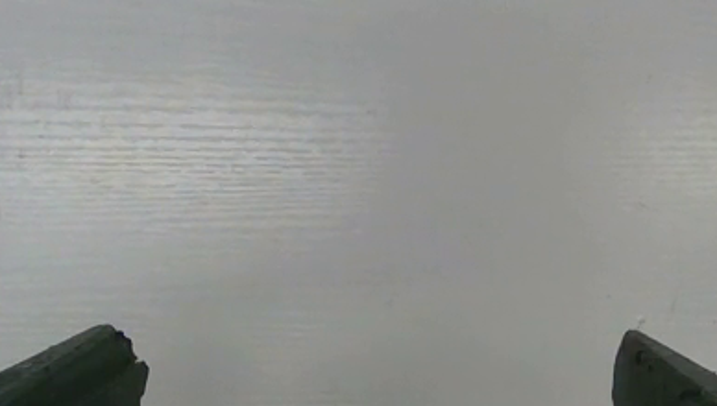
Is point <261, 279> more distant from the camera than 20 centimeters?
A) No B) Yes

B

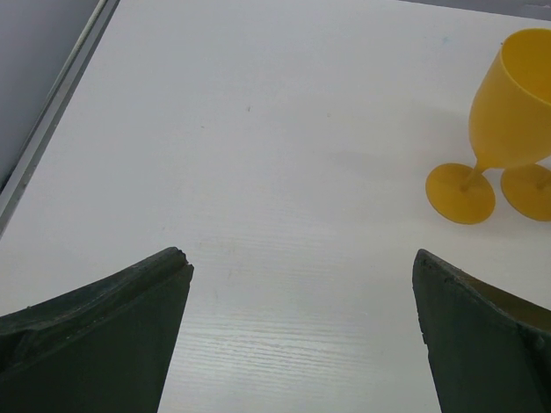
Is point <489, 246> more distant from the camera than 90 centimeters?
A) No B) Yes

A

